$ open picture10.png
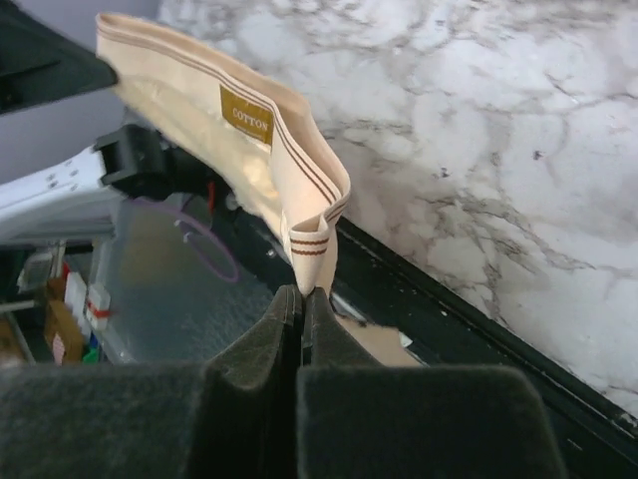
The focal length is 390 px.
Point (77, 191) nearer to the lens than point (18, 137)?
yes
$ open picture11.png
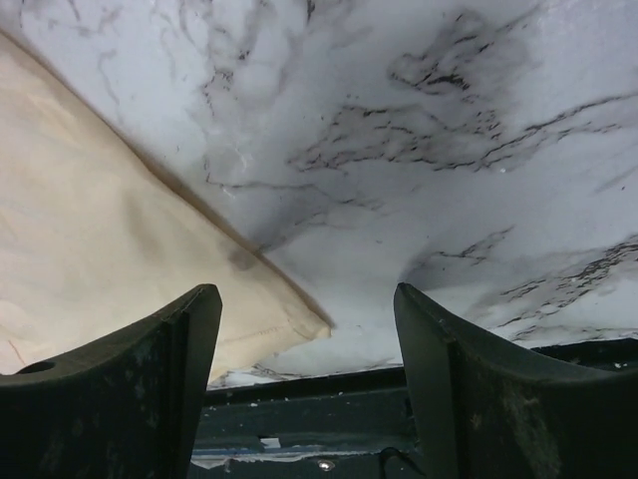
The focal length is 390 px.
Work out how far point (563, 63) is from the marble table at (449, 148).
Approximately 33 mm.
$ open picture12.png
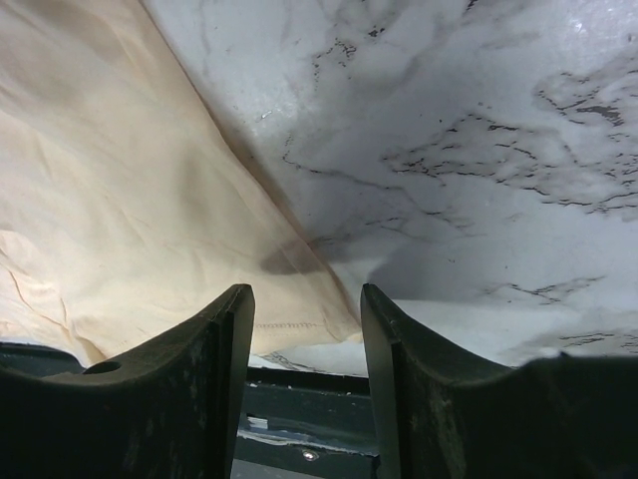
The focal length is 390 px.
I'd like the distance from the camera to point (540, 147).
Looks like 98 mm.
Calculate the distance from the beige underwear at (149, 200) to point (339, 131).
~88 mm
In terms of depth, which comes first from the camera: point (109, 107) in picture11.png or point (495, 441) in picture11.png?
Point (495, 441) in picture11.png, by the look of it.
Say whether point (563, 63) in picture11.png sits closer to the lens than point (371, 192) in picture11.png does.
yes
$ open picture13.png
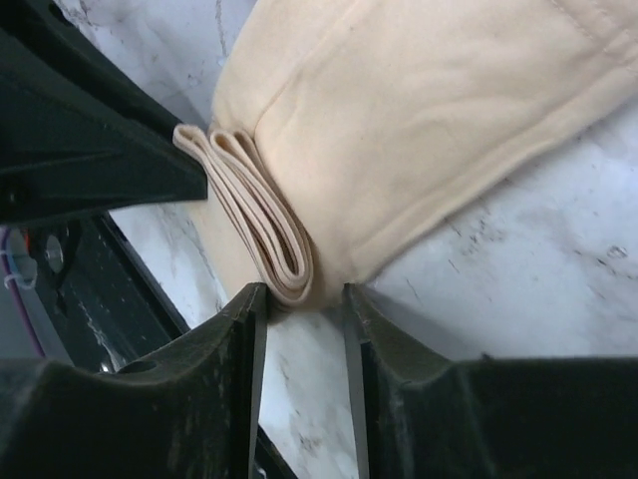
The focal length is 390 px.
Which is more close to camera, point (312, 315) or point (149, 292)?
Point (312, 315), it seems.
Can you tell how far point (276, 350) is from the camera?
Close to 181 mm.
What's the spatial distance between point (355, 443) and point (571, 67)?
145 mm or so.
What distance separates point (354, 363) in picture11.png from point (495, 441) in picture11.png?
roughly 131 mm
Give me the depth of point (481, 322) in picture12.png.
Roughly 145 mm from the viewpoint.
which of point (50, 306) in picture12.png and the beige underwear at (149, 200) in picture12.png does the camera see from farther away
Point (50, 306) in picture12.png lies farther out.
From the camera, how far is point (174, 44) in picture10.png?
It's roughly 255 mm from the lens.
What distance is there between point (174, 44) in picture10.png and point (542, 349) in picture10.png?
Around 364 mm.
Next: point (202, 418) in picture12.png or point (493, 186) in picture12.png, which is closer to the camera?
Point (202, 418) in picture12.png, I think.
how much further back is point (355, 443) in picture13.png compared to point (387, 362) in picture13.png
Looks like 79 mm.
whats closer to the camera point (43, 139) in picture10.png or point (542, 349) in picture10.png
Point (542, 349) in picture10.png, I think.
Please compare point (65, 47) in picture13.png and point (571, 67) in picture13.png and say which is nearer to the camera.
Point (571, 67) in picture13.png, by the look of it.
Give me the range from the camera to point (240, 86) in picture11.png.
It's roughly 112 mm from the lens.
